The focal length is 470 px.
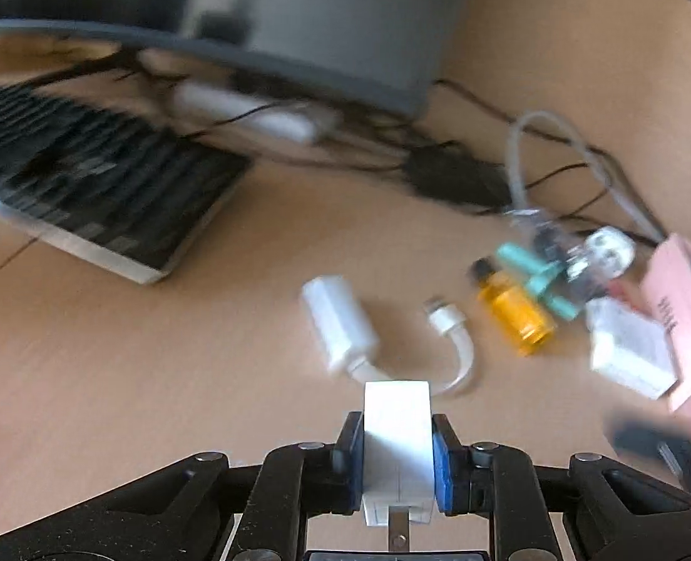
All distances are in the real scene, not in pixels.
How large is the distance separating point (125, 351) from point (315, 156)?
286 millimetres

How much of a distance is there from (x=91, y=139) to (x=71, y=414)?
0.22 metres

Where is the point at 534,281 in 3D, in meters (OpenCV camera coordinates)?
(0.140, 0.000, 0.327)

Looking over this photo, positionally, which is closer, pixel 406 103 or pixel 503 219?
pixel 406 103

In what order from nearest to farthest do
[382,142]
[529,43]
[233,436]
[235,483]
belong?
1. [235,483]
2. [233,436]
3. [529,43]
4. [382,142]

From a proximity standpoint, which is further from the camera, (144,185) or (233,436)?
(144,185)

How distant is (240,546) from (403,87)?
342 mm

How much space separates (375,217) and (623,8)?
33.6 centimetres

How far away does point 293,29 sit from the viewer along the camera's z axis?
0.34 metres

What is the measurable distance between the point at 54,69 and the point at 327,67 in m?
0.41

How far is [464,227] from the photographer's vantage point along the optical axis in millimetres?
417

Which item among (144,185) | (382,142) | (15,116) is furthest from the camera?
(382,142)

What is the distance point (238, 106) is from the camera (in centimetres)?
47.5

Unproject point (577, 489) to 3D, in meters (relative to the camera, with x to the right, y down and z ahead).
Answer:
(0.044, 0.040, 0.075)

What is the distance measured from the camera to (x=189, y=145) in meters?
0.33

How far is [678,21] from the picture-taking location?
32.8 cm

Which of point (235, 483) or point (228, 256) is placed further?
point (228, 256)

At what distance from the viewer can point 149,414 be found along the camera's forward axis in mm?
207

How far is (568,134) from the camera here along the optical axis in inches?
17.03

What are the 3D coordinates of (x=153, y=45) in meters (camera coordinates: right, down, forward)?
(-0.188, -0.225, 0.379)

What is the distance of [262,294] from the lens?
0.29m

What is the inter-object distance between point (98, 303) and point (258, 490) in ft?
0.73

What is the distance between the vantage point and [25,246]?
271mm
